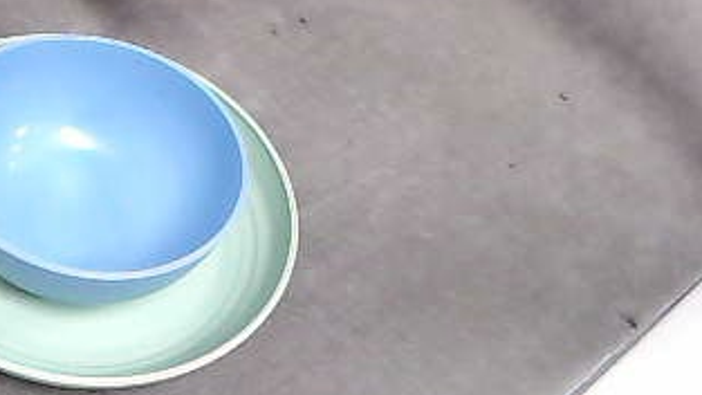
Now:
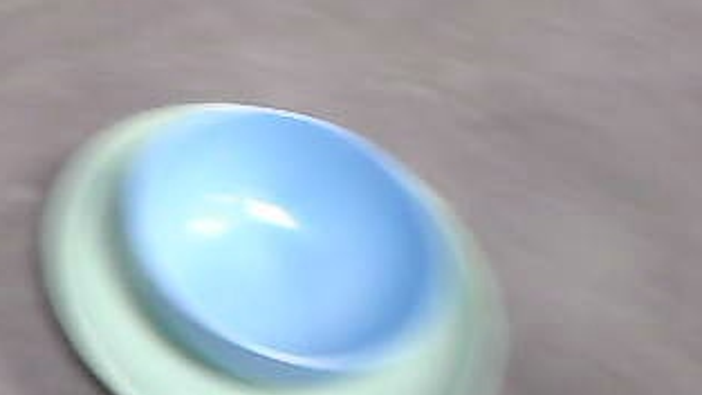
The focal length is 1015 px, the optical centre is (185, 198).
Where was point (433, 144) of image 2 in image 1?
[240, 52]
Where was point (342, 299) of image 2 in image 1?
[158, 215]
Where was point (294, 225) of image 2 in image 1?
[98, 146]
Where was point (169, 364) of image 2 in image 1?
out of view
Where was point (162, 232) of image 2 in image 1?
out of view
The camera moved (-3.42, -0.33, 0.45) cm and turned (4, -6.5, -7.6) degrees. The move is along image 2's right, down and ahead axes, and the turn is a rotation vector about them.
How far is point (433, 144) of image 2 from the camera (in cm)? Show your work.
Same point in image 1: (240, 52)
Lens distortion: small
With the camera's turn undone = (240, 52) rotated by (-4, 6.5, 7.6) degrees = (370, 138)
Shift in x = 370 - 433 = -63 px
Pixels from centre = 370 - 185 = 185 px
Depth = (focal length × move right - pixels from centre × move ahead) / shift = (1015 × (-3.42) - 185 × 0.45) / (-63) = (-3471.3 - 83.25) / (-63) = -3554.55 / (-63) = 56.4 cm
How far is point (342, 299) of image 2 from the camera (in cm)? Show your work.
Same point in image 1: (158, 215)
Lens distortion: small
With the camera's turn undone = (158, 215) rotated by (-4, 6.5, 7.6) degrees = (266, 290)
Shift in x = 266 - 342 = -76 px
Pixels from centre = 266 - 185 = 81 px
Depth = (focal length × move right - pixels from centre × move ahead) / shift = (1015 × (-3.42) - 81 × 0.45) / (-76) = (-3471.3 - 36.45) / (-76) = -3507.75 / (-76) = 46.2 cm
